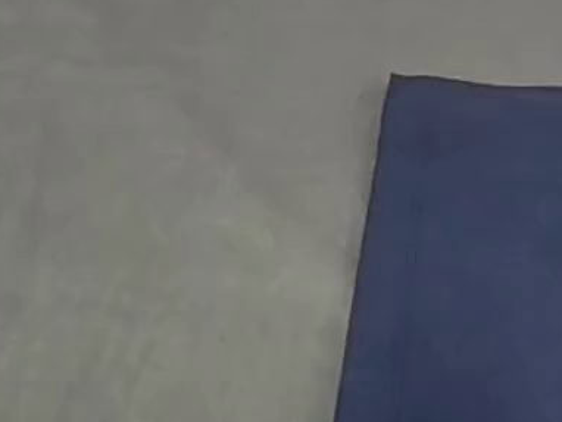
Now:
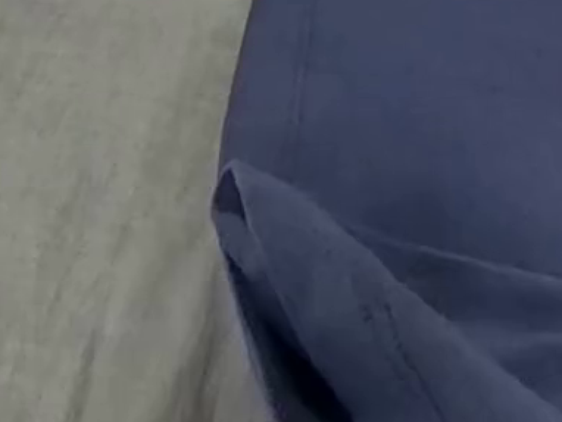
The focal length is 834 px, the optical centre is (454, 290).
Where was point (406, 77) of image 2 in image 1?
[496, 379]
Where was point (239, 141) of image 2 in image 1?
out of view
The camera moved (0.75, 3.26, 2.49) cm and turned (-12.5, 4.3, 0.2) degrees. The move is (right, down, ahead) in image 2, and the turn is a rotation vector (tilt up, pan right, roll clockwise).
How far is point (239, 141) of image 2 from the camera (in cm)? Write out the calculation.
Same point in image 1: out of view, so can't triangulate
Estimated depth ≈ 21.7 cm
